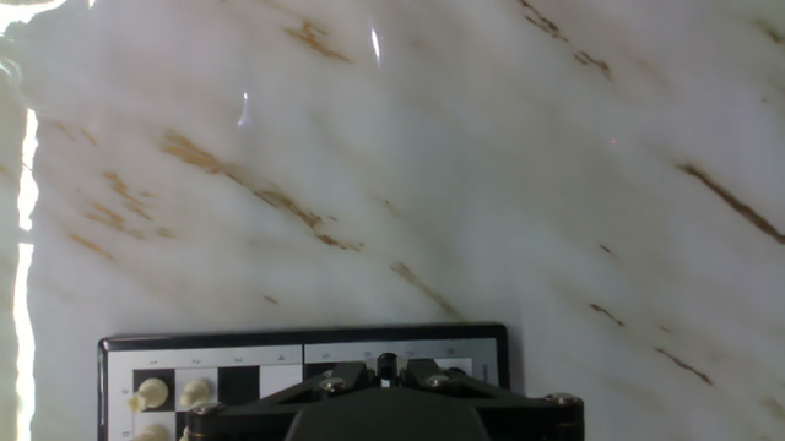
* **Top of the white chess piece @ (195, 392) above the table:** 2.6 cm
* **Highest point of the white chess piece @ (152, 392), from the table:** 3.4 cm
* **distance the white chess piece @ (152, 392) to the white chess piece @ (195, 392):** 2.2 cm
